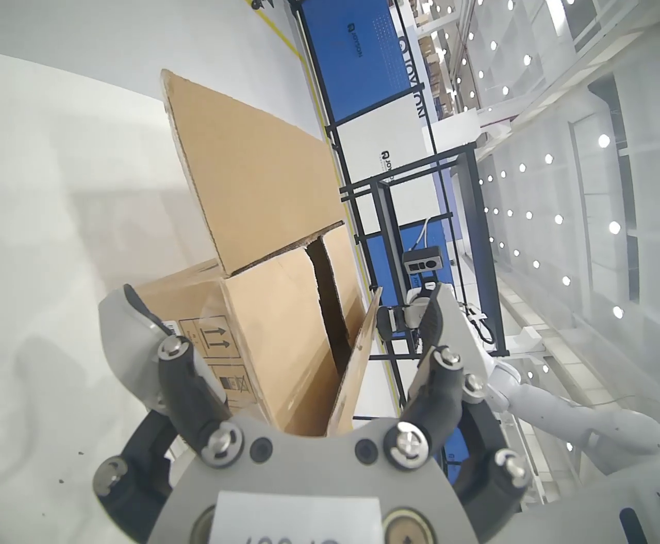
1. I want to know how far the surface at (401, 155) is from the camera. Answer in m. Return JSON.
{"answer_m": 2.782}
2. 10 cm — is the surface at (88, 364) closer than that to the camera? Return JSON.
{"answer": false}
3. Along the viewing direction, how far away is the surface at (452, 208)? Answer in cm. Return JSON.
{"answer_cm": 288.1}
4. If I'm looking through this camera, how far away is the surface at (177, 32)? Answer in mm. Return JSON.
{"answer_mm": 1157}
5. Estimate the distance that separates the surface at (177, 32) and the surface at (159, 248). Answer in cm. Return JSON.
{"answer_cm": 158.6}
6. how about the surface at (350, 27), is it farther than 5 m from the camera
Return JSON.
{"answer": false}
